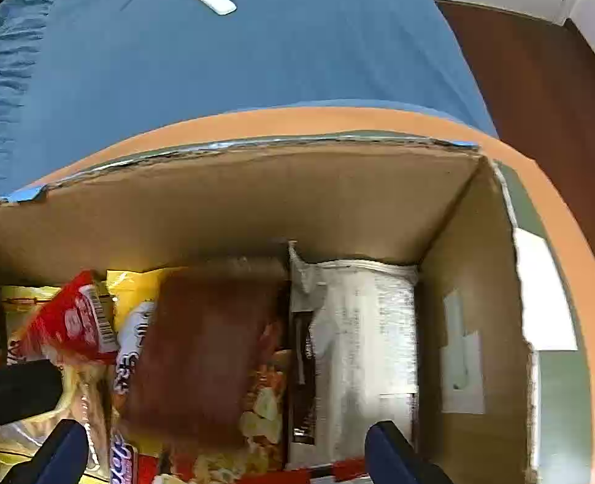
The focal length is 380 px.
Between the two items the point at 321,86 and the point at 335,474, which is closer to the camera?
the point at 335,474

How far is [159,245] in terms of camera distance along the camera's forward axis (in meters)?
0.157

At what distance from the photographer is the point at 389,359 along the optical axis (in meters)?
0.145

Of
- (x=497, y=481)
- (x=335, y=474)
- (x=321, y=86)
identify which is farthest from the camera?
(x=321, y=86)

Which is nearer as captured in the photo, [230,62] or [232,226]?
[232,226]

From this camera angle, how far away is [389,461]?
8.7 cm

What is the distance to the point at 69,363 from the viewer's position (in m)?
0.149

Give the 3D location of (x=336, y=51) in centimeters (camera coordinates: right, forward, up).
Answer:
(8.4, 63.5, 35.1)

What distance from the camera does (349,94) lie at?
597mm

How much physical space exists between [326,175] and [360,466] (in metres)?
0.104

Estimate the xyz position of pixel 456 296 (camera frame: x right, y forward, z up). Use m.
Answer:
(0.060, 0.132, -0.017)

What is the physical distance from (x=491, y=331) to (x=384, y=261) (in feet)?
0.244

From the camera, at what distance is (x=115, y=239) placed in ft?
0.489

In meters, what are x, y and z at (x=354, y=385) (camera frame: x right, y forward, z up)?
(0.023, 0.138, -0.054)

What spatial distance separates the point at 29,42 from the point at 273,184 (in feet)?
3.669

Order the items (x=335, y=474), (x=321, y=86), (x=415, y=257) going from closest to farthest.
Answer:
(x=335, y=474) → (x=415, y=257) → (x=321, y=86)

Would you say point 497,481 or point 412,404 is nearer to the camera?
point 497,481

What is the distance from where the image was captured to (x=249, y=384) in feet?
0.453

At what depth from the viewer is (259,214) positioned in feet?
0.456

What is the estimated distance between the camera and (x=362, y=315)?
14.8 cm

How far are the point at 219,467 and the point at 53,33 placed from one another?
110.7 cm

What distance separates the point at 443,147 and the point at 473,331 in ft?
0.196

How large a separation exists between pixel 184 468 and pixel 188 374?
0.046 m
